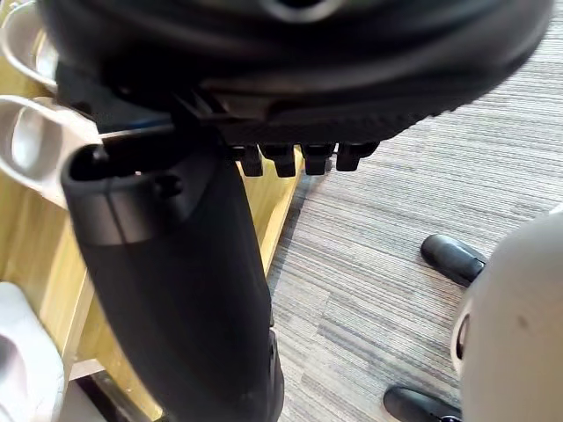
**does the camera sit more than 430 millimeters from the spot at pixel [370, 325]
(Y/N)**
Y

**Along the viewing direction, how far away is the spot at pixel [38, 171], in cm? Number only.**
27.1

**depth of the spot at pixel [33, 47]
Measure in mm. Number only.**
309

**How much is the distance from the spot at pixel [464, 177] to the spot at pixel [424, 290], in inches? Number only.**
9.5

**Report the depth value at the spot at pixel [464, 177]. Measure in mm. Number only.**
527

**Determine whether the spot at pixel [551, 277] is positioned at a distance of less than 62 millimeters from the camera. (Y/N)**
N

